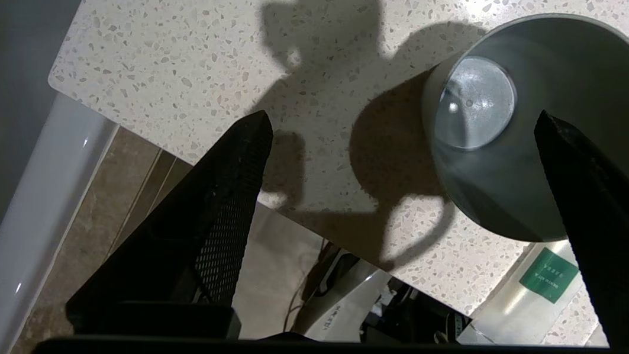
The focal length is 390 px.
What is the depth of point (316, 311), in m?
0.996
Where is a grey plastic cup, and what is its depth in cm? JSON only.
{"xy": [554, 63], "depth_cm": 18.3}
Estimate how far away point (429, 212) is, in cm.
24.8
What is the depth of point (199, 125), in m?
0.238
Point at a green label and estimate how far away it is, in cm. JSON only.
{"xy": [550, 274], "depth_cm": 24.3}
